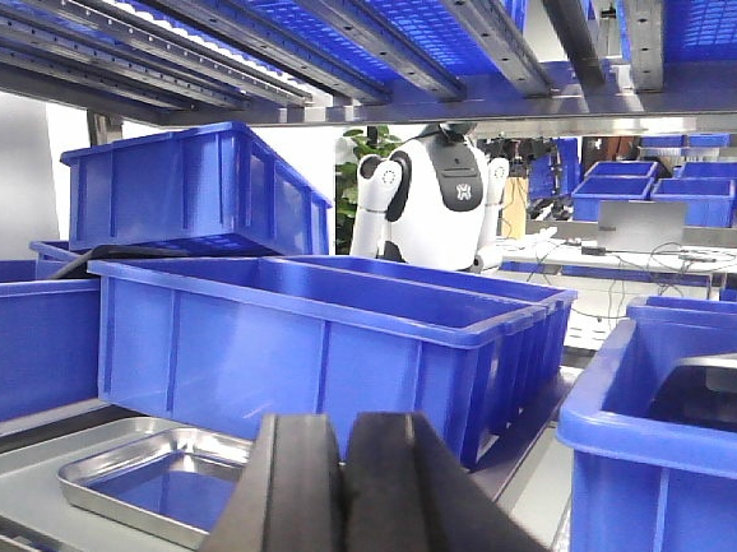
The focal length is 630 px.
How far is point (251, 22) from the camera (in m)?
0.83
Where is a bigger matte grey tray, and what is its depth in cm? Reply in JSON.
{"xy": [10, 490], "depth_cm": 55.1}
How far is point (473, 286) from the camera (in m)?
1.07
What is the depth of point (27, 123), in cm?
128.6
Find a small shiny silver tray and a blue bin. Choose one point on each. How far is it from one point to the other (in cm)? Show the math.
Small shiny silver tray: at (167, 483), depth ≈ 60.7 cm
Blue bin: at (207, 190), depth ≈ 103.9 cm
Offset across the image ≈ 35.2 cm
Depth offset = 103.9 - 60.7 = 43.2 cm
Total distance = √(offset across the image² + depth offset²) = √(35.2² + 43.2²) = 55.7 cm
